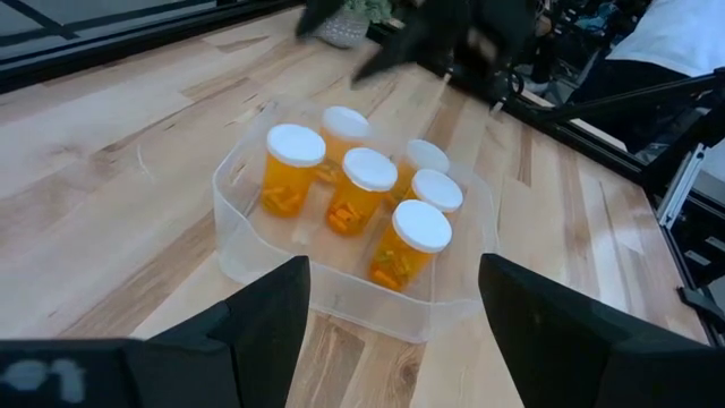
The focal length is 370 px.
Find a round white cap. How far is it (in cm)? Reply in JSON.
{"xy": [370, 170], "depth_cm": 28.4}
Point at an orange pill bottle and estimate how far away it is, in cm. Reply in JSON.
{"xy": [296, 145], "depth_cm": 27.4}
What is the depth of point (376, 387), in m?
0.242
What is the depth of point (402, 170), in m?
0.333
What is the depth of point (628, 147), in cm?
73.7
